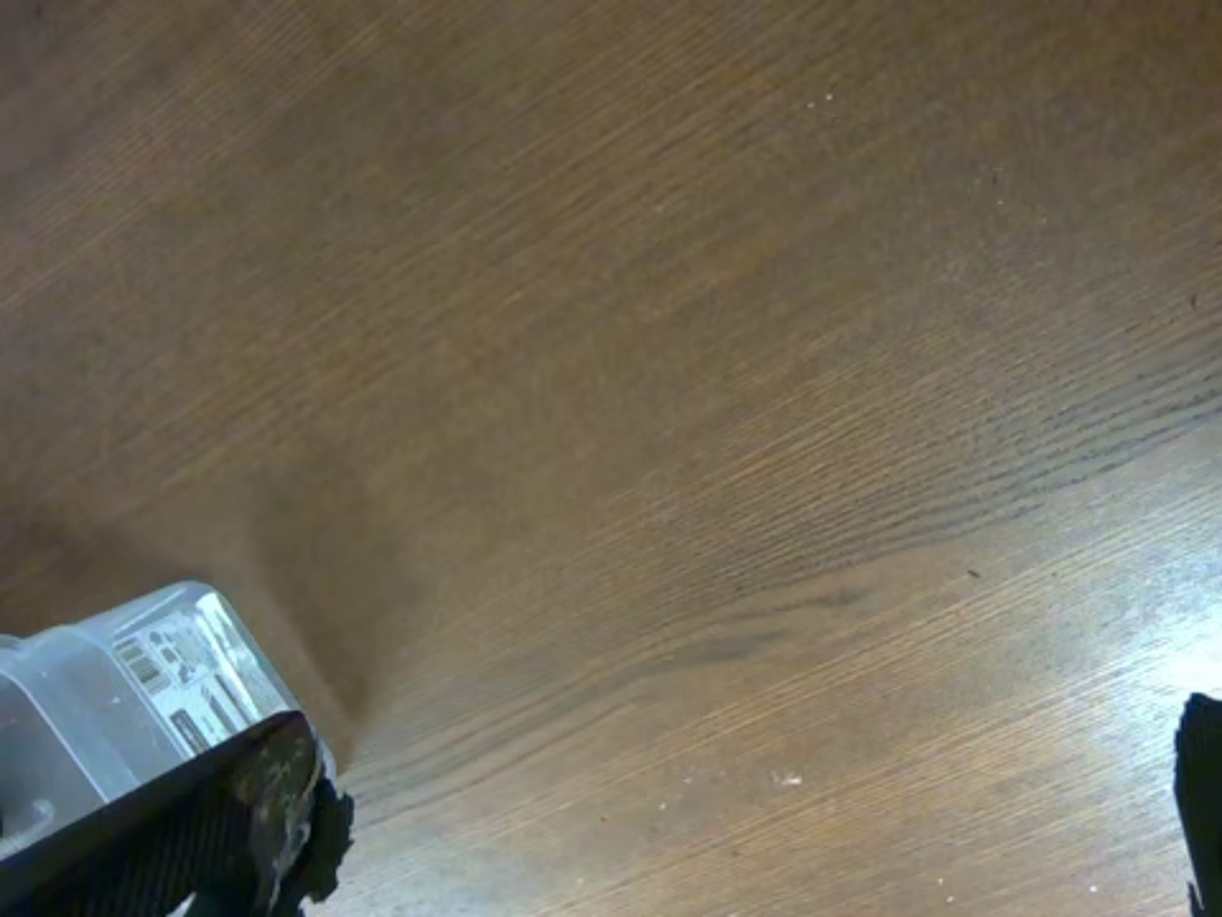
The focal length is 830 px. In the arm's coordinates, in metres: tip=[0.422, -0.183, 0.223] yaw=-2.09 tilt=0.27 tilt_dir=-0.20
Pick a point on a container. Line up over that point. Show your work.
Container: pixel (57, 714)
Spot straight below the gripper: (771, 446)
Error right in the picture ≈ -0.227 m
Error up in the picture ≈ -0.077 m
Picture right, in the arm's axes = (cos(yaw), sin(yaw)) = (cos(-2.09), sin(-2.09)) = (-0.496, -0.868)
Picture up, in the arm's axes = (-sin(yaw), cos(yaw)) = (0.868, -0.496)
Move = error right × picture right + error up × picture up = -0.227 × (-0.496, -0.868) + (-0.077) × (0.868, -0.496) = (0.046, 0.235) m
Goal = tip + move = (0.422, -0.183) + (0.046, 0.235) = (0.468, 0.052) m
Distance to move = √(0.046² + 0.235²) = 0.239 m
Lined up already (within 0.02 m)? 0.239 ≥ 0.02, so no
